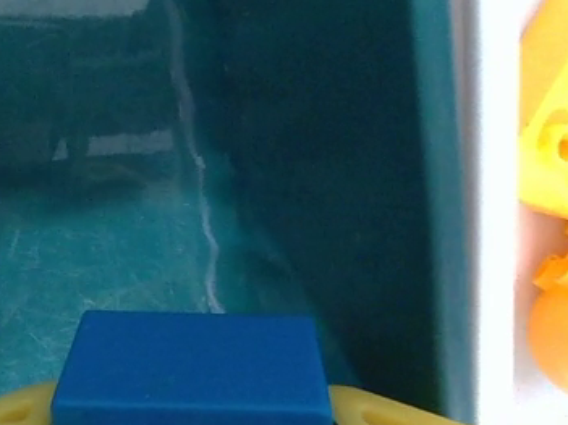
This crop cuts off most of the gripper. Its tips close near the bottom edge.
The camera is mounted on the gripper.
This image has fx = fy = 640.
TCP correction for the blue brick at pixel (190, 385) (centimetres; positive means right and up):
[-0.1, +1.9]
